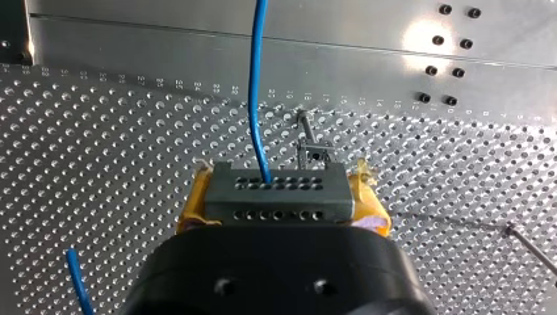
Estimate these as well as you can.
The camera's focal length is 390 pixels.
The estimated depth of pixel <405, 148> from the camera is 454mm.
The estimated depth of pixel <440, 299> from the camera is 538mm.
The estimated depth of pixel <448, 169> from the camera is 465mm.
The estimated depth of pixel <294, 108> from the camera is 434mm.
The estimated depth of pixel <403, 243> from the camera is 503mm.
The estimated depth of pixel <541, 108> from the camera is 438mm.
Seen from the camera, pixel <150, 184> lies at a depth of 466mm.
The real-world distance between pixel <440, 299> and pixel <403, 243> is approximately 109mm.
